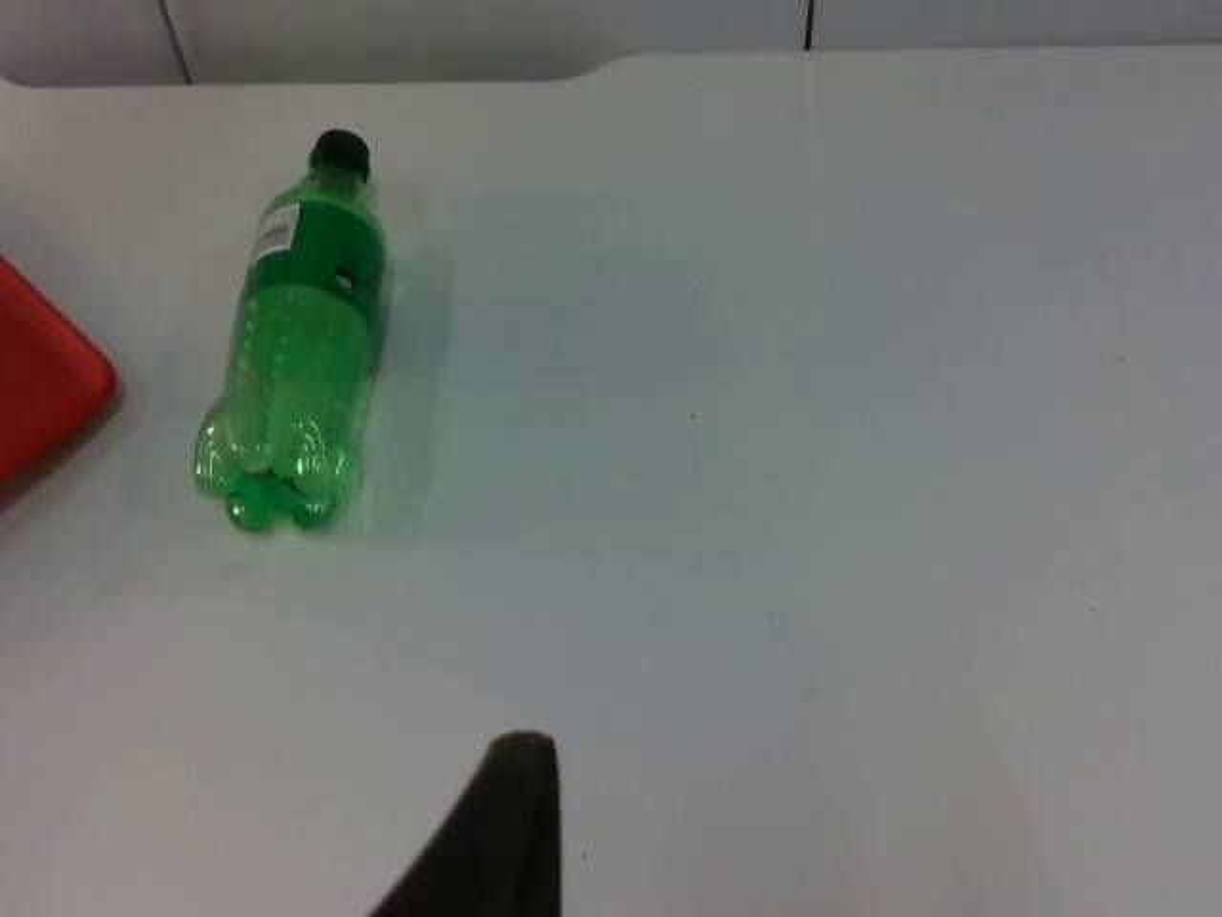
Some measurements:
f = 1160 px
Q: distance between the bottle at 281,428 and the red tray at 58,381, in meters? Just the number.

0.151

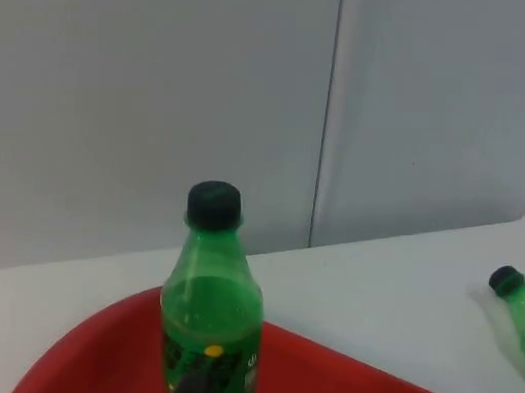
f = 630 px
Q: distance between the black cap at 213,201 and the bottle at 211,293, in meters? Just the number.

0.061

